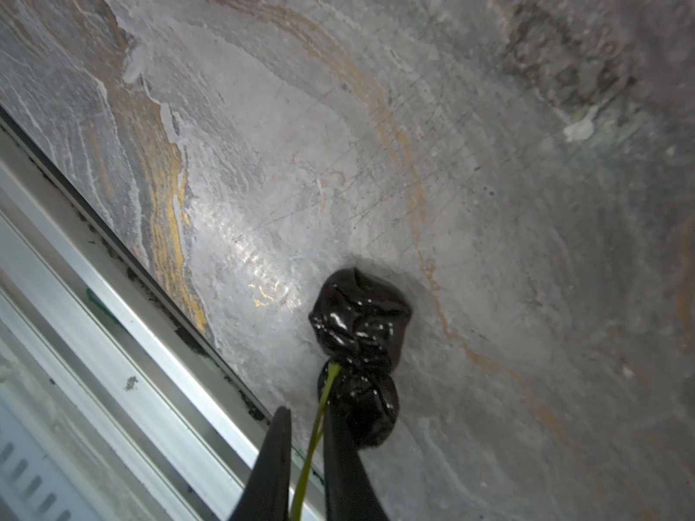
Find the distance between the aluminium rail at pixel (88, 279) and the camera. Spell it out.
Five inches.
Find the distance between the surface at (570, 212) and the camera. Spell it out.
Four inches.
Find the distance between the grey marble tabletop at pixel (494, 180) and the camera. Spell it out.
Four inches.
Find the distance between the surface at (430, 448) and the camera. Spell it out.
Five inches.
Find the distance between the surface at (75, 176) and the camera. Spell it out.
Four inches.
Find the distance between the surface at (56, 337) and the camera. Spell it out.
Five inches.
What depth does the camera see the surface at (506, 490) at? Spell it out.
Five inches.
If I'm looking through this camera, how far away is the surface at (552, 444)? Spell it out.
Four inches.
